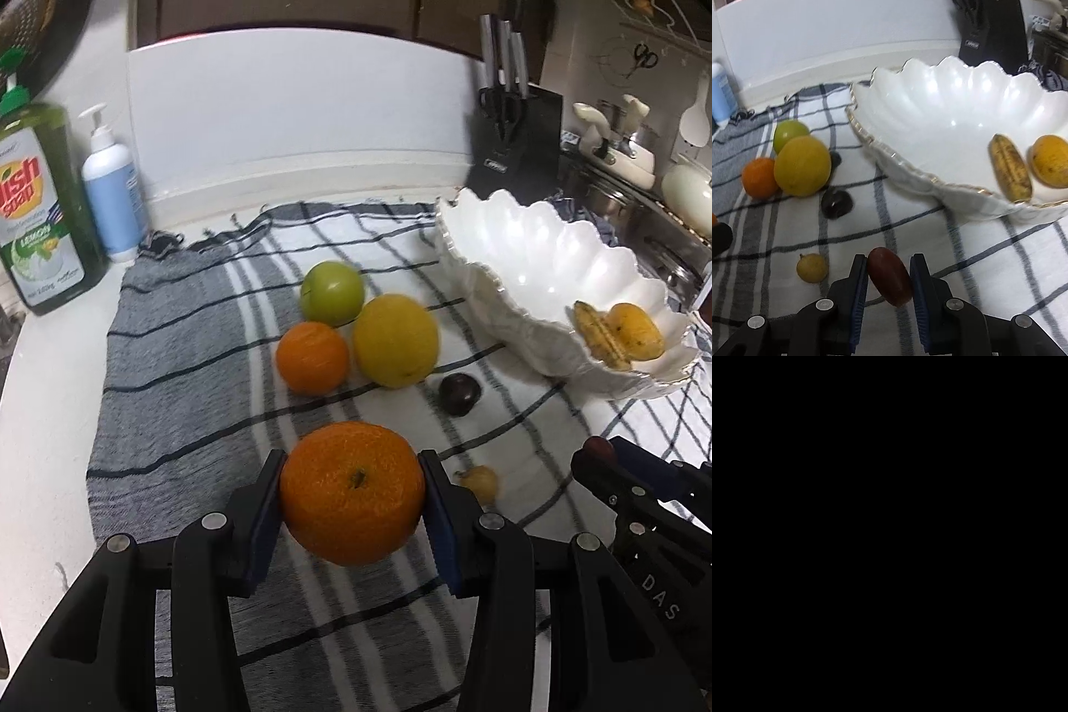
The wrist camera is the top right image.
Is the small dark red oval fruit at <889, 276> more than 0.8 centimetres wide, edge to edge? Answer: yes
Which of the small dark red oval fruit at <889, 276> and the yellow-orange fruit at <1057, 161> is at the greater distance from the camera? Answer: the yellow-orange fruit
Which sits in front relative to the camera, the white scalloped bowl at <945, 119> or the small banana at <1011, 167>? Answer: the small banana
